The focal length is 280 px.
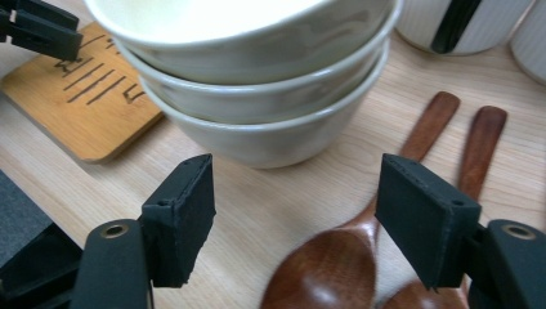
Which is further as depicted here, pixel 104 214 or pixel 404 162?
pixel 104 214

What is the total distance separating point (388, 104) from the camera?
18.8 centimetres

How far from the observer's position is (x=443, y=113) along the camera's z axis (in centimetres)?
17.3

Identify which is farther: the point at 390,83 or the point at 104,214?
the point at 390,83

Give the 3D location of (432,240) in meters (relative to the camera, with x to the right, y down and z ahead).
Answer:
(0.041, 0.022, 0.071)

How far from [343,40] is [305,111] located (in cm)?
2.7

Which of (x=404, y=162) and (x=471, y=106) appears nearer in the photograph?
(x=404, y=162)

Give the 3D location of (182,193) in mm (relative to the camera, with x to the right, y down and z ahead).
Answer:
(-23, 10, 73)

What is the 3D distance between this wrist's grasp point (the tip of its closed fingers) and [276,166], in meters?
0.036

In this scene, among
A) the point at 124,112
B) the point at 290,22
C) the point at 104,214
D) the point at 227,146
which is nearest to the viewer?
the point at 290,22

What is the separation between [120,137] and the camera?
181 millimetres

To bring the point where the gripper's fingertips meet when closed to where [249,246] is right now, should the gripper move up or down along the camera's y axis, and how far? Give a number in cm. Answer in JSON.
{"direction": "down", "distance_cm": 4.1}

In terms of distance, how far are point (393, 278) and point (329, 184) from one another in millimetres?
56

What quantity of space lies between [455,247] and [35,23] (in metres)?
0.270

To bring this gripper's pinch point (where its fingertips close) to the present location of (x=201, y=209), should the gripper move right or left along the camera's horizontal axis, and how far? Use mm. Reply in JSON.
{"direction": "left", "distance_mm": 30}

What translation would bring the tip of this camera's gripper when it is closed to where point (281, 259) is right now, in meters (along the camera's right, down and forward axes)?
(-0.004, 0.046, 0.028)

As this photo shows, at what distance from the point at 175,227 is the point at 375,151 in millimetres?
135

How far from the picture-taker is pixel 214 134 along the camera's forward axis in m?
0.111

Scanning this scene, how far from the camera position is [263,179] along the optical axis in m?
0.166

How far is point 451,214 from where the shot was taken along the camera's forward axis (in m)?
0.066

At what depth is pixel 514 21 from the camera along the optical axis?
18.5 centimetres

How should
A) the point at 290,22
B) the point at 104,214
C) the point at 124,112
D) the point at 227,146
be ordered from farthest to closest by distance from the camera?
the point at 124,112 > the point at 104,214 > the point at 227,146 > the point at 290,22

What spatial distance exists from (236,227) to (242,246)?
0.037ft

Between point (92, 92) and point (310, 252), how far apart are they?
0.643 ft

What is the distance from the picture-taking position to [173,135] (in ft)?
0.623

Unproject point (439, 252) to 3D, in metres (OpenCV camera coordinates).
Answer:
(0.042, 0.025, 0.069)

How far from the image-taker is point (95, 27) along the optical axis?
261 mm
